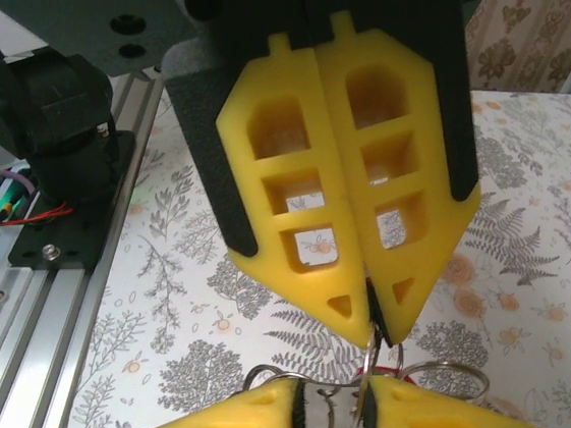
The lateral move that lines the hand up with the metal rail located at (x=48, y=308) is 22.9 centimetres to the left.
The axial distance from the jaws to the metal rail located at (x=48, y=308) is 20.2 centimetres.
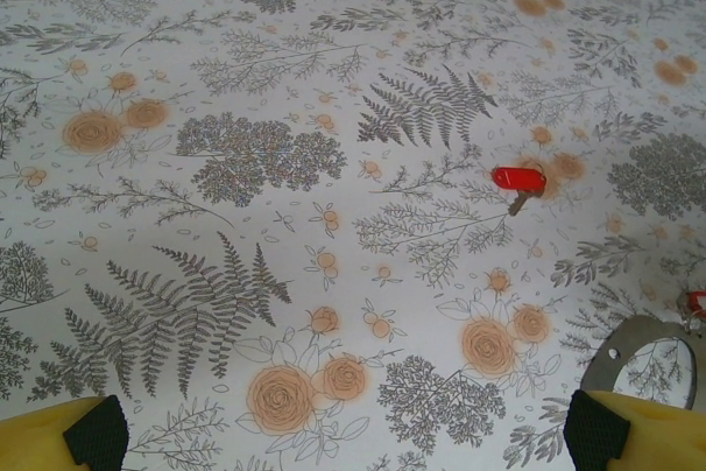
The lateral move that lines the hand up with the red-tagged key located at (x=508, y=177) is 14.5 centimetres to the right.
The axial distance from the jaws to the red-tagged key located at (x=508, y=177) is 31.0 centimetres.
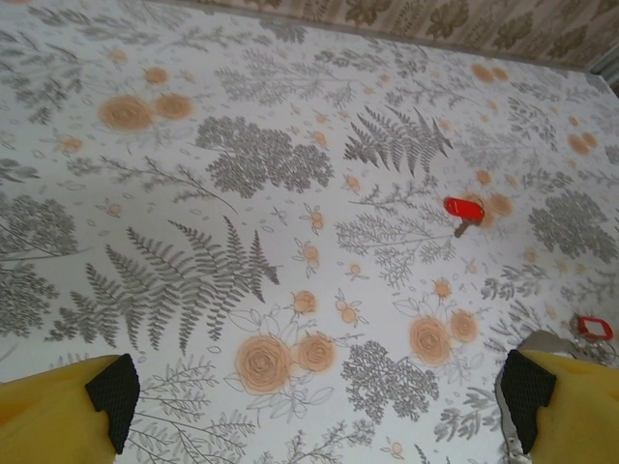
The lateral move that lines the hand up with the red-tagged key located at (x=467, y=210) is 16.6 centimetres to the right.
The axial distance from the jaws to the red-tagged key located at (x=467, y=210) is 31.1 centimetres.
